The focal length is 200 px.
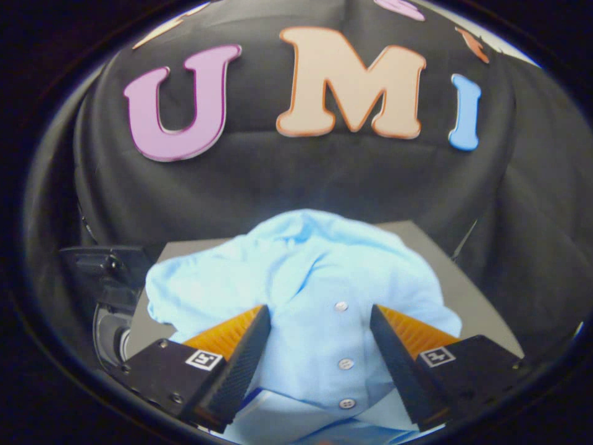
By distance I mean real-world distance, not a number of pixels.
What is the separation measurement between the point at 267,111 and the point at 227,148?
0.122 metres

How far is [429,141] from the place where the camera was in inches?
16.60

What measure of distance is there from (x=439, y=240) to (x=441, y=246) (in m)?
0.059

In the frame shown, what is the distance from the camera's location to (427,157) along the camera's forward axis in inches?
17.77

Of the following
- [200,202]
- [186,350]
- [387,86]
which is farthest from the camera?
[200,202]

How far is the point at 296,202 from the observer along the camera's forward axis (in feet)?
1.618

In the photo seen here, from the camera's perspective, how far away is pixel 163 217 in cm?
46.6

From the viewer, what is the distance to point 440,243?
673 millimetres

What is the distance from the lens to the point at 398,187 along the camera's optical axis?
0.501m

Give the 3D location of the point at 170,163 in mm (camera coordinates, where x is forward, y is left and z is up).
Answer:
(388, 298, 158)

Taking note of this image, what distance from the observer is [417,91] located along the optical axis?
327 mm

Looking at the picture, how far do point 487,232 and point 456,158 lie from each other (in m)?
0.594

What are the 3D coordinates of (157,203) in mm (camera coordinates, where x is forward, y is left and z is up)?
(440, 368, 60)

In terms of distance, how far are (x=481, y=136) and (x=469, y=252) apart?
744 millimetres

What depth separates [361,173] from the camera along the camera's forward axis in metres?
0.466

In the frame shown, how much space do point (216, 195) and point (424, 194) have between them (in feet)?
1.915

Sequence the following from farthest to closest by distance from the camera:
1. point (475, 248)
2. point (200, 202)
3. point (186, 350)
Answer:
1. point (475, 248)
2. point (200, 202)
3. point (186, 350)

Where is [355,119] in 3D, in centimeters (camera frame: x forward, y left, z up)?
(37.8, -12.0, 26.2)

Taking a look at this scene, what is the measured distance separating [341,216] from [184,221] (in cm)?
42.6

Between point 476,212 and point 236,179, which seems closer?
point 236,179

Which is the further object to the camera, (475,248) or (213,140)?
(475,248)

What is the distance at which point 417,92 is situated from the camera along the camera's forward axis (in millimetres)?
329

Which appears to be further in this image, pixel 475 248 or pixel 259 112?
pixel 475 248
